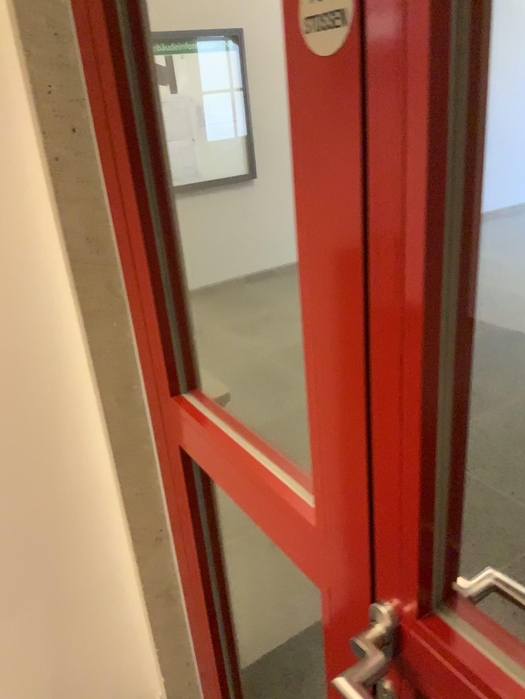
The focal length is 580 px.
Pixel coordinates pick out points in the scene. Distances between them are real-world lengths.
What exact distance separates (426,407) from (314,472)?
0.18 m

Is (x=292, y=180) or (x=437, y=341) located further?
(x=292, y=180)

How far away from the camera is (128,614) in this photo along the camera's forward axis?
1.44 m

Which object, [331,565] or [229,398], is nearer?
[331,565]

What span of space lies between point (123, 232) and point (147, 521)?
631 millimetres

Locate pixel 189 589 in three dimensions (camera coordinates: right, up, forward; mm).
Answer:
(-155, -531, 1250)

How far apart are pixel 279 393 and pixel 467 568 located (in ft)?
3.94

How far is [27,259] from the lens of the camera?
1.07 meters

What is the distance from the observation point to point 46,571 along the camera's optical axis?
1.28 meters

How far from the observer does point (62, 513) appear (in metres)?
1.26

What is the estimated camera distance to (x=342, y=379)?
1.67ft

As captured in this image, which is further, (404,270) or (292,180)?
(292,180)

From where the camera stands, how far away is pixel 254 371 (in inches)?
56.5

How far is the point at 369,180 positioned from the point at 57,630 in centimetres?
134

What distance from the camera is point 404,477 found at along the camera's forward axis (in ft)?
1.62

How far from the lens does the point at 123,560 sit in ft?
4.54

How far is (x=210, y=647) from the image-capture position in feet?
4.09

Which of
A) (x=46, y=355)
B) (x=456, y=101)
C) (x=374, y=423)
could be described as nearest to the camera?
(x=456, y=101)

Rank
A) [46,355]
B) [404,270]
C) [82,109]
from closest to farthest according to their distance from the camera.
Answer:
[404,270] < [82,109] < [46,355]

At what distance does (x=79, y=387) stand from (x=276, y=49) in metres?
0.79

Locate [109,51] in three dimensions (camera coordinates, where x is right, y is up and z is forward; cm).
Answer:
(-21, 39, 79)

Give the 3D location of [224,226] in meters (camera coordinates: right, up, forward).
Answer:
(-0.08, 0.25, 1.28)

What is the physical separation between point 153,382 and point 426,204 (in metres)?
0.72
